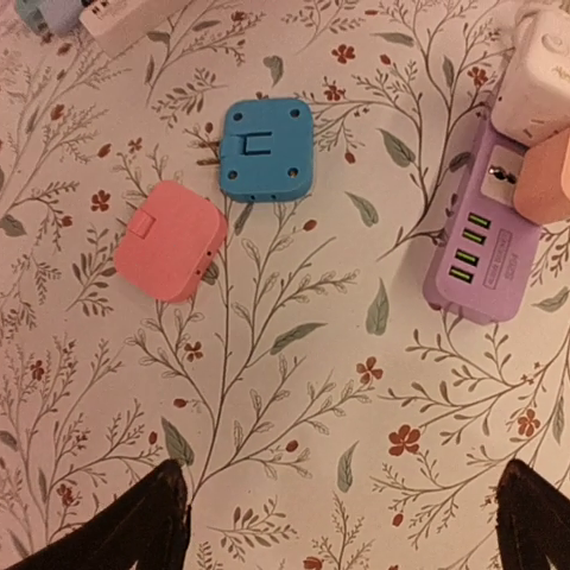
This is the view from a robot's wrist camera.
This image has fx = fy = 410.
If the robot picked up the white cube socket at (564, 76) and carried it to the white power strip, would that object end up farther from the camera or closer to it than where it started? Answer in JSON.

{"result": "farther"}

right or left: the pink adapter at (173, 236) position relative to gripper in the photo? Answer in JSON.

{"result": "left"}

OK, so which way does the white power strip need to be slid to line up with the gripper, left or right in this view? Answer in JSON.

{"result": "right"}

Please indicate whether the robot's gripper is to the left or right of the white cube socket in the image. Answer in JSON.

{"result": "left"}

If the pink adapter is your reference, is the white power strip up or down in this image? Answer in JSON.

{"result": "up"}

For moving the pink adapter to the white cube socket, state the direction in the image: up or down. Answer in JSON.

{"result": "up"}

